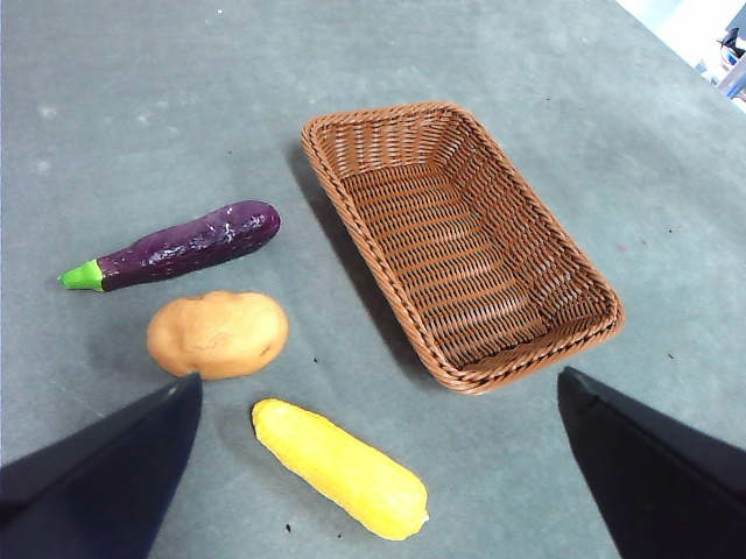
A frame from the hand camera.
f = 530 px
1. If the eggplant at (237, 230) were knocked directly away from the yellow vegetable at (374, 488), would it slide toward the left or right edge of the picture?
left
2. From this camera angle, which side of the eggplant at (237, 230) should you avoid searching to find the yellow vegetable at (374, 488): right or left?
left
